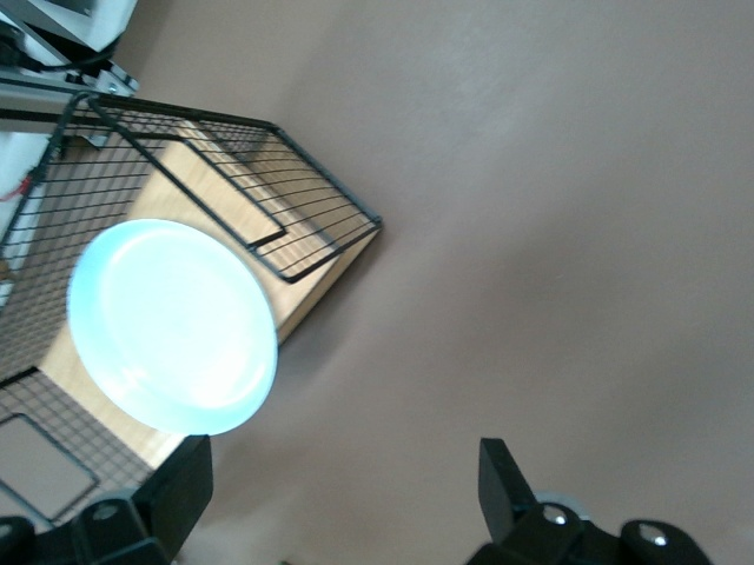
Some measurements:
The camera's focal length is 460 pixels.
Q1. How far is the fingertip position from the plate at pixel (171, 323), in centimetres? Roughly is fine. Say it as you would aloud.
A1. Twenty-seven centimetres

